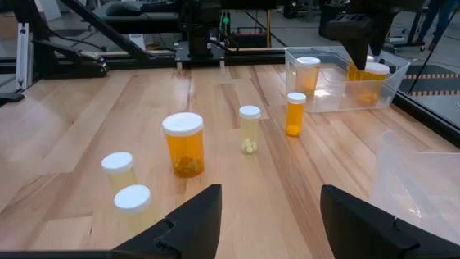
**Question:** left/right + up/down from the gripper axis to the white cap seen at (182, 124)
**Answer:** Move the gripper 8.7 centimetres left and 2.3 centimetres down.

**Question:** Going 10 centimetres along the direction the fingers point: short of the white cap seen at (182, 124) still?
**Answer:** yes

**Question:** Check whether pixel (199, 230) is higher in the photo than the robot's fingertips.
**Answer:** No.

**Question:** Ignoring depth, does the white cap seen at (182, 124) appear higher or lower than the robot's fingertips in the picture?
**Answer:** The white cap seen at (182, 124) is higher in the picture.

